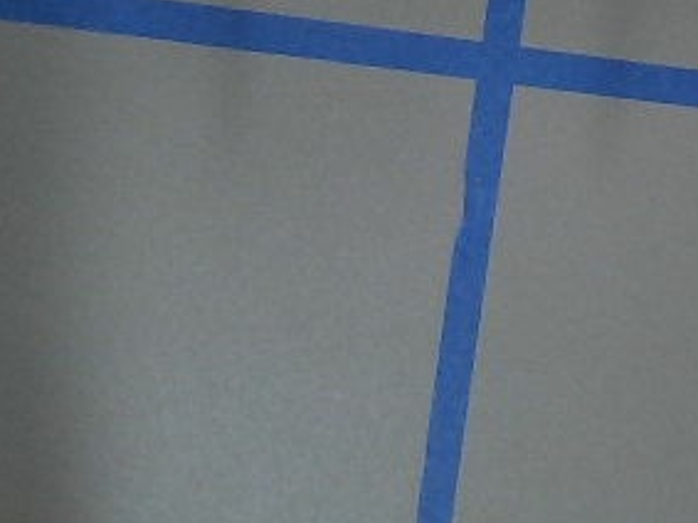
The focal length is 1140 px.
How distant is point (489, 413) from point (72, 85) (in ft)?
0.452

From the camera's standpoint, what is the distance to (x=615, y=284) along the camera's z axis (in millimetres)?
304

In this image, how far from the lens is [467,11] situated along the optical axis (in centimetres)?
28.9

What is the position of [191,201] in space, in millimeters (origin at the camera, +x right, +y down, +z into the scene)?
(-40, -15, 293)

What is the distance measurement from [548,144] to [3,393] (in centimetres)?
15.4

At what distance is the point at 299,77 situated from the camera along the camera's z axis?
28.9 centimetres

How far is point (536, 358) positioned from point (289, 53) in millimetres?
104

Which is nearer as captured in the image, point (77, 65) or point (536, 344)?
point (77, 65)

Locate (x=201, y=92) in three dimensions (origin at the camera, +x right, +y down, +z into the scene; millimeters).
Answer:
(-37, -43, 288)

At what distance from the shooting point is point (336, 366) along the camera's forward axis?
304 mm

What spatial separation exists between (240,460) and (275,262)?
0.054 metres

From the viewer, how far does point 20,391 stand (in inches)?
11.79

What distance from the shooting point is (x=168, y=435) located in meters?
0.304

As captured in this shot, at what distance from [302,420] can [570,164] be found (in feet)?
0.323

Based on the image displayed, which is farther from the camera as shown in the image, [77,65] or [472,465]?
[472,465]

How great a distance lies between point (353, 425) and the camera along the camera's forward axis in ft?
1.006

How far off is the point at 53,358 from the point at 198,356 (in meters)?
0.036

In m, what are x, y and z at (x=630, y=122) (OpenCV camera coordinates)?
(0.074, -0.037, 0.296)

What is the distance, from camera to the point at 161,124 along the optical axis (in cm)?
28.9

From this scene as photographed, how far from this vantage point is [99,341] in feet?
0.979

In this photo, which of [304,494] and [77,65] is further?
[304,494]
